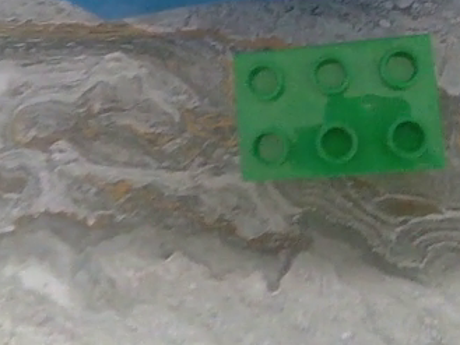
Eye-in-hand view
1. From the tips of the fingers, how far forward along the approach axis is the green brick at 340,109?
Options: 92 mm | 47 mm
47 mm
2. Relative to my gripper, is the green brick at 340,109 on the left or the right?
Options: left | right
right
